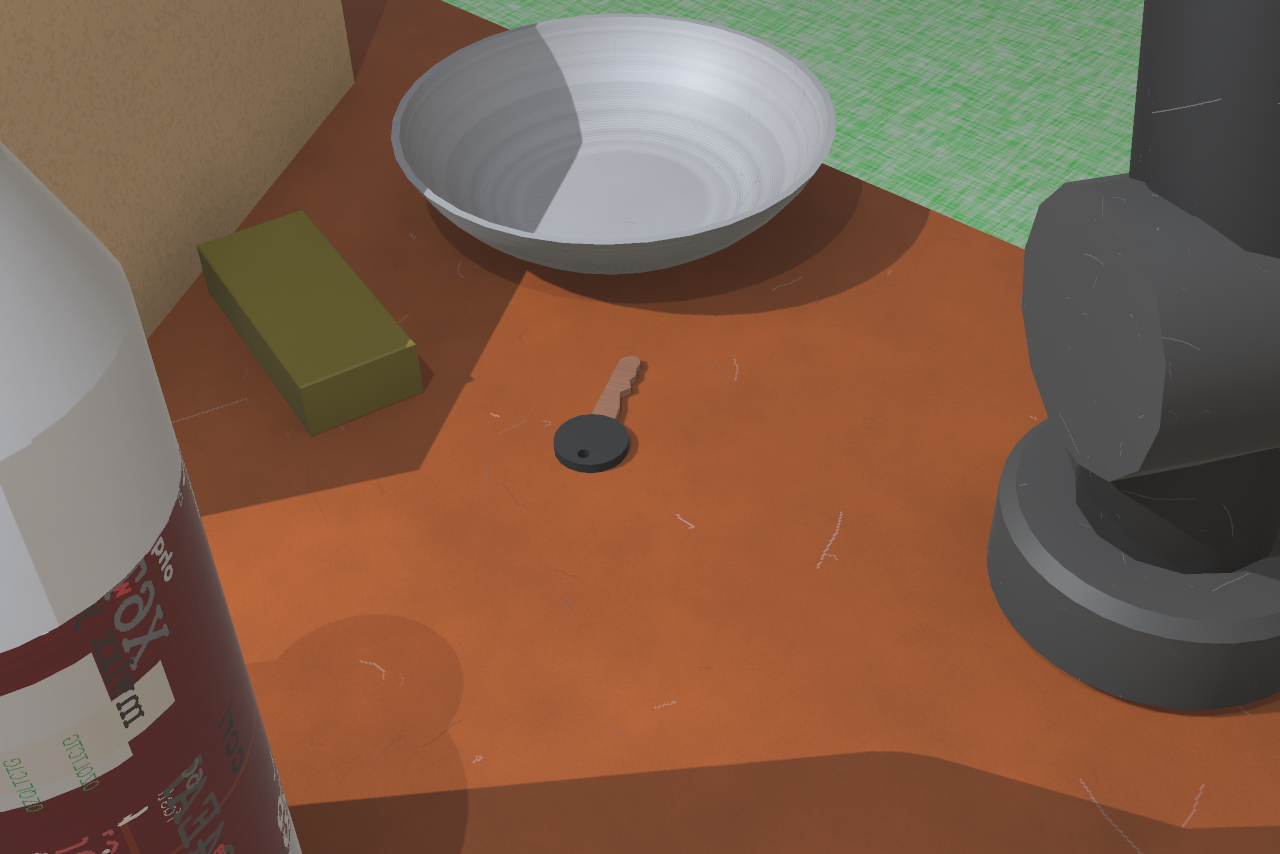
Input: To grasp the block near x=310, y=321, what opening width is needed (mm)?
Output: approximately 45 mm
